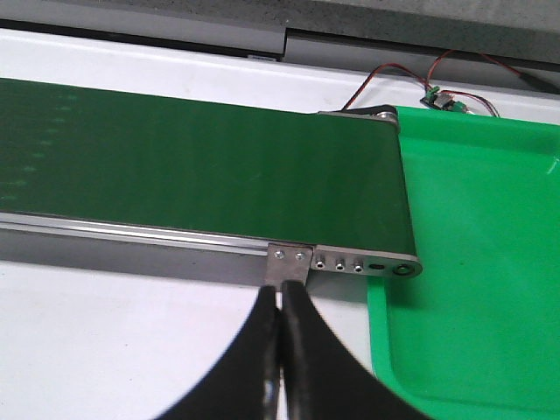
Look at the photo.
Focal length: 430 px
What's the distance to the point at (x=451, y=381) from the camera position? 32 centimeters.
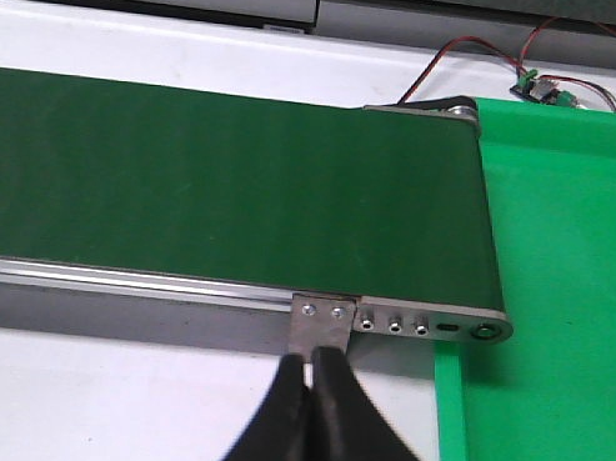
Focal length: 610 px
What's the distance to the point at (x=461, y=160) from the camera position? 38 centimeters.
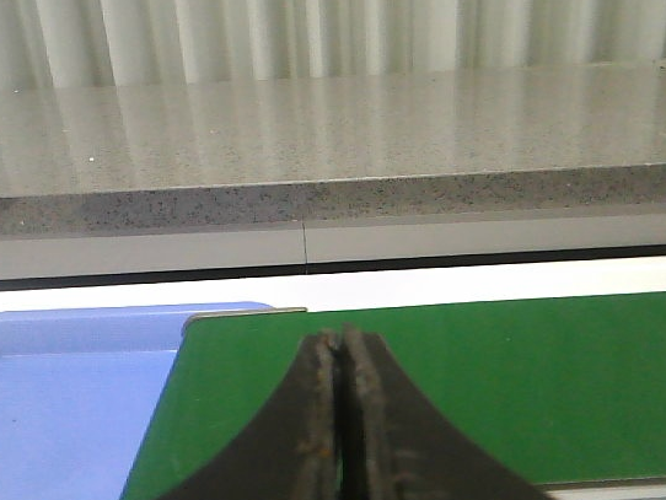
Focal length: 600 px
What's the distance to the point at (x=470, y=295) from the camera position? 54 centimeters.
